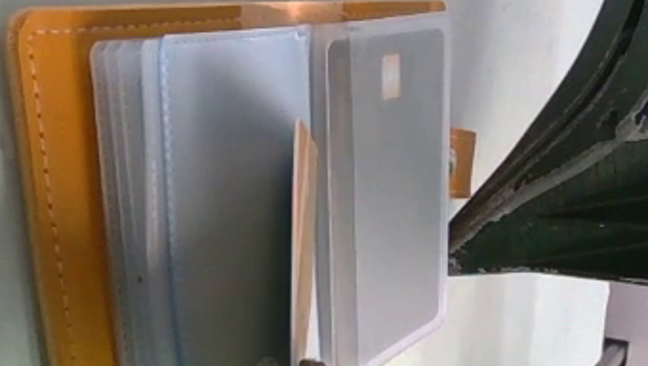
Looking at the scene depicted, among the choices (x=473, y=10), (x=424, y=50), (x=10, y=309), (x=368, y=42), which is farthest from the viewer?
(x=473, y=10)

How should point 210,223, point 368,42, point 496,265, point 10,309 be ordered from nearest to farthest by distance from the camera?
point 10,309 < point 210,223 < point 368,42 < point 496,265

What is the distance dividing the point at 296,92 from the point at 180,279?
0.174 ft

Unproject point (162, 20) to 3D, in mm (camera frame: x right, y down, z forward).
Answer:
(-30, -29, 153)

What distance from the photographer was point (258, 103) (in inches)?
6.70

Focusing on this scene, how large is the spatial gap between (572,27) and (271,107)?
27.3 cm

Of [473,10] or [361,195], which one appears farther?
[473,10]

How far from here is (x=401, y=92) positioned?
22.2 cm

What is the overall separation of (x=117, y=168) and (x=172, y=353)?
0.037 meters

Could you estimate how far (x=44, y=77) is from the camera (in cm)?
13.0

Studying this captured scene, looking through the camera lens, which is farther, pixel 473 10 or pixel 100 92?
pixel 473 10

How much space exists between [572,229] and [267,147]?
0.117 meters

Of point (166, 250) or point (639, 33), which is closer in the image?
point (166, 250)

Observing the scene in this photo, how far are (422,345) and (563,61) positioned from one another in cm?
17.7

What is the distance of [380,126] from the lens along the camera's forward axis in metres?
0.213

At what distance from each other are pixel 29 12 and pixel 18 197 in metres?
0.029

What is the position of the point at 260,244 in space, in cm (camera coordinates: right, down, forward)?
(-1.4, 1.3, 17.2)

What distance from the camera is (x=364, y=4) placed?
0.218 metres

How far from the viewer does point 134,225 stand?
0.143m

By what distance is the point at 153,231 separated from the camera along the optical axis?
14.6cm

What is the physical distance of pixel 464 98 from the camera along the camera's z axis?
11.56 inches

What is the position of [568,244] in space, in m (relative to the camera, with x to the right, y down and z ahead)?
(0.075, 0.020, 0.254)

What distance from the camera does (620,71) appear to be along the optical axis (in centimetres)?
21.7
